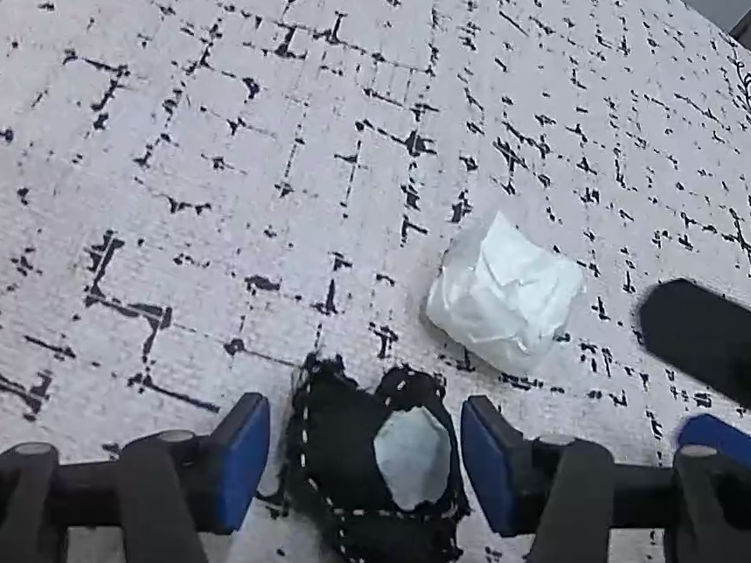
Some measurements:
### Suppose the black sock @ [351, 511] is rotated so it points at the white wad @ [505, 295]. Does it then point left or right in the camera's view?
right

### Would a coin placed midway between the black sock @ [351, 511] and the white wad @ [505, 295] be on the left of the white wad @ [505, 295] in the photo?
yes

